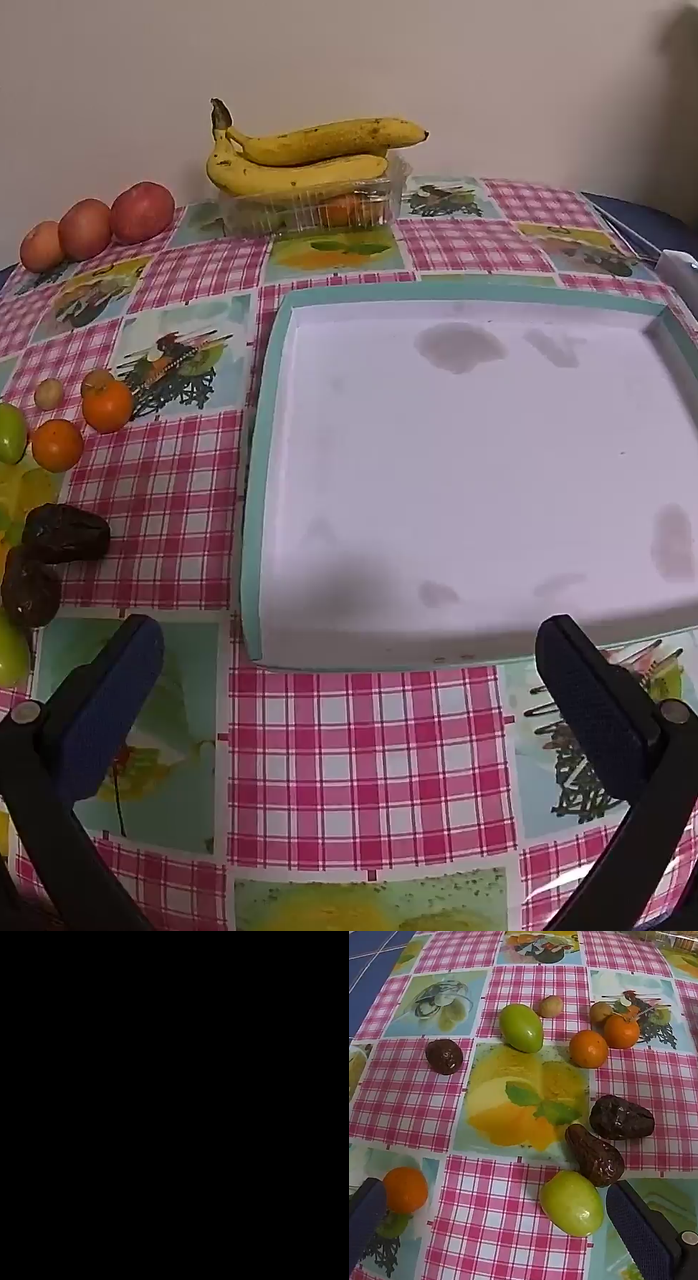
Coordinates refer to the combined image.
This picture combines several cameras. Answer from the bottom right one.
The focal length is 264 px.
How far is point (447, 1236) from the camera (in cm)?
18.8
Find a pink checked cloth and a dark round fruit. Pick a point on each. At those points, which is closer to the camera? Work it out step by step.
Pink checked cloth: at (503, 1221), depth ≈ 18.9 cm
Dark round fruit: at (445, 1057), depth ≈ 23.3 cm
Compare the depths: 18.9 < 23.3
Closer to the camera: pink checked cloth
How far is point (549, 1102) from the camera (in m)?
0.23
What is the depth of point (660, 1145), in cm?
19.2
